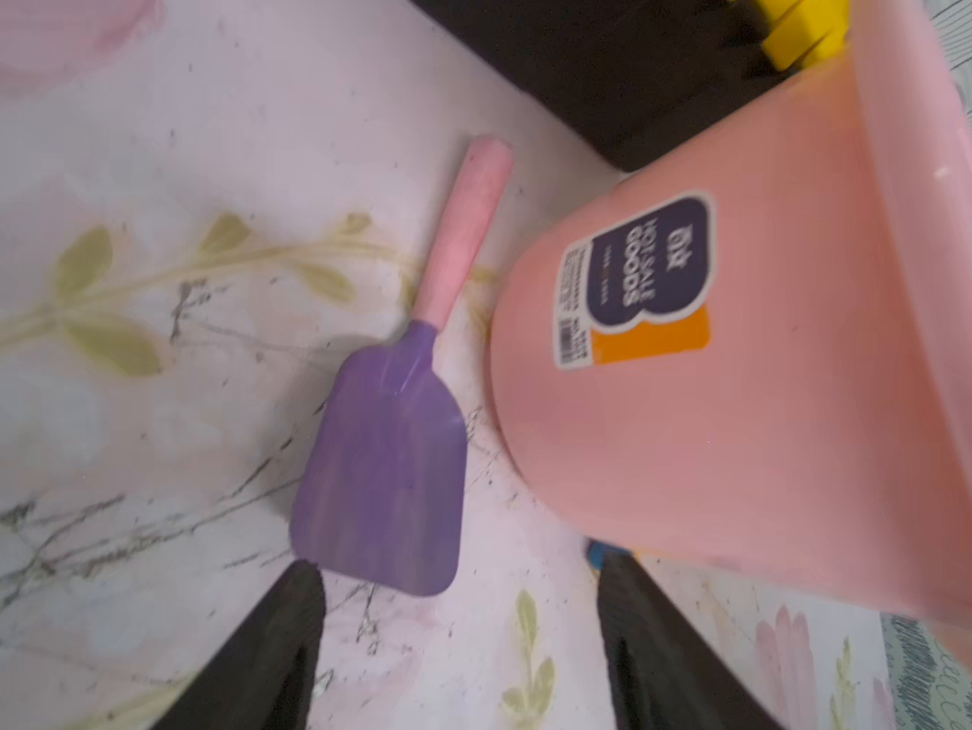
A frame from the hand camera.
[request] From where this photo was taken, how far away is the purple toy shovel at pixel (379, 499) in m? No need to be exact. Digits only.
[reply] 0.19
